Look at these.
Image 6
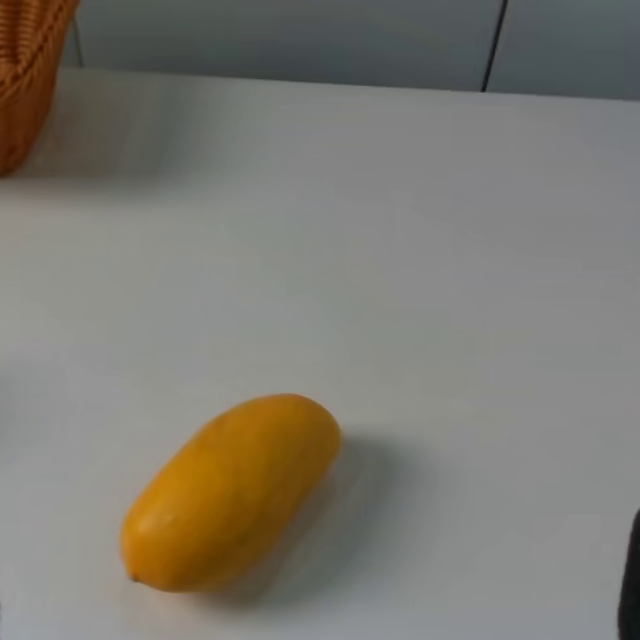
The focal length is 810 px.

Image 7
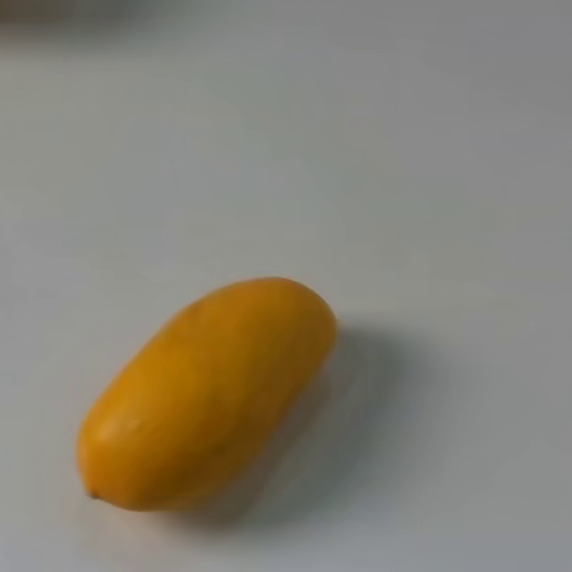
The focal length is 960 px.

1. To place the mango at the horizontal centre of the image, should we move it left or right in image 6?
right
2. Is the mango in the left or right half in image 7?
left
